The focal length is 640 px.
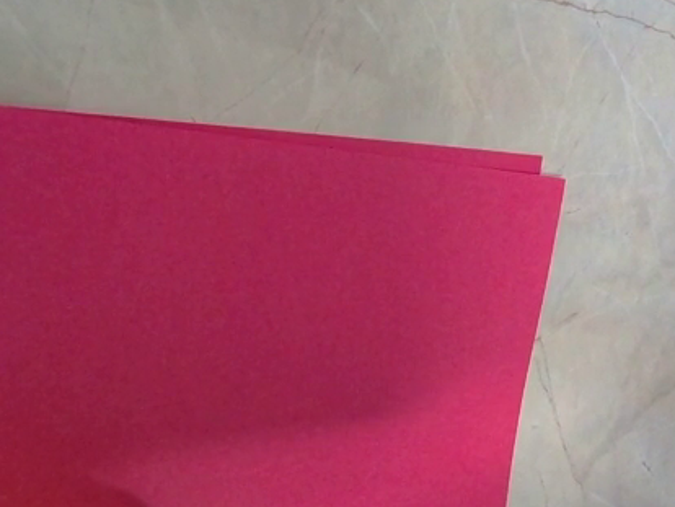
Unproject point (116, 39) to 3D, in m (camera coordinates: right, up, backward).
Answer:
(-0.026, 0.025, -0.076)

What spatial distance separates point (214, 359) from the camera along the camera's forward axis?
0.287 ft

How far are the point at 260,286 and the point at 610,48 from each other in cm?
8.0

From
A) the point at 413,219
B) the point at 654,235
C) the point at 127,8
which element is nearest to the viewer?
the point at 127,8

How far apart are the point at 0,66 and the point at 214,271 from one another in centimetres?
3.4

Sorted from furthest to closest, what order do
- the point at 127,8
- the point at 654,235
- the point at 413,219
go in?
the point at 654,235
the point at 413,219
the point at 127,8

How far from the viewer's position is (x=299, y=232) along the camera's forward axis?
0.298 feet

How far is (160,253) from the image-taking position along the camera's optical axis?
0.081 meters

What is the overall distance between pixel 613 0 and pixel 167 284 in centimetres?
9.4

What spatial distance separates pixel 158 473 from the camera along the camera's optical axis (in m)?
0.086

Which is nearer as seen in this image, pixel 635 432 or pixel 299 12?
pixel 299 12

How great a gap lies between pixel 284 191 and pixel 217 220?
1.0 cm

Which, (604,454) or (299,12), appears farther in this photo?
(604,454)

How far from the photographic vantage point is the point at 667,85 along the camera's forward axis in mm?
131

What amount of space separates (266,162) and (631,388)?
0.346ft

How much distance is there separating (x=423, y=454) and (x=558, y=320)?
0.128 feet

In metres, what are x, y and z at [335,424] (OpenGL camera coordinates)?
(0.000, -0.027, -0.100)

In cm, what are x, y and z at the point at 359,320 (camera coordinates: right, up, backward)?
(0.3, -1.0, -9.9)

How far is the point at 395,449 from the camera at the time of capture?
108mm

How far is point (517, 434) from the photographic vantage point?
12.7 centimetres

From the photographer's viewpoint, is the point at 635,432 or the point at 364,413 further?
the point at 635,432

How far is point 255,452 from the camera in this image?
93 millimetres

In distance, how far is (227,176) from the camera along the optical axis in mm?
84
